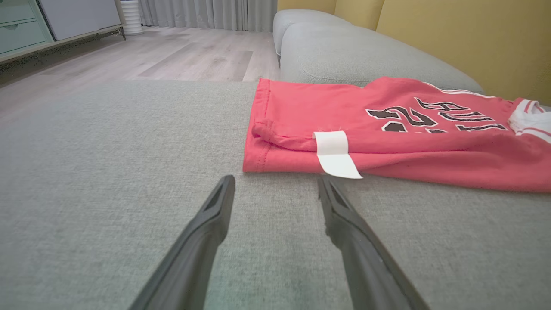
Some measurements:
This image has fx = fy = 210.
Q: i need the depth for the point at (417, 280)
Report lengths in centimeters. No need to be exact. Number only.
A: 12
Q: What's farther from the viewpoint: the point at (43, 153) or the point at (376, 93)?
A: point at (376, 93)
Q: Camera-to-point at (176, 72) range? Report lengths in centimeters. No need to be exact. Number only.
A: 147
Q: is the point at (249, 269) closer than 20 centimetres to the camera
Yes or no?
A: yes
